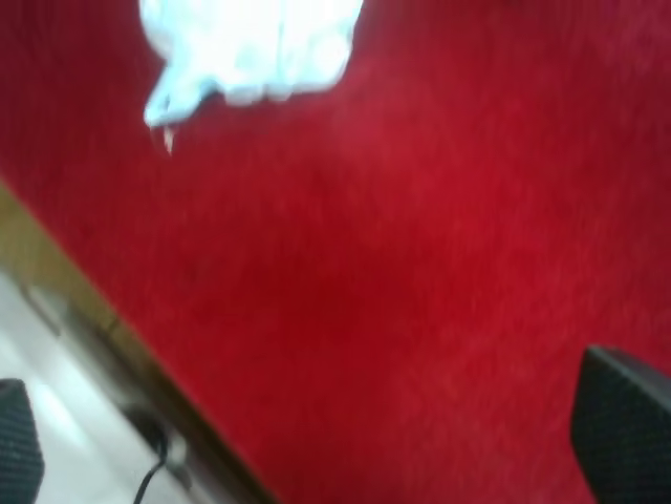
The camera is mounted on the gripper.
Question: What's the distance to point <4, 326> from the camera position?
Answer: 9.9 inches

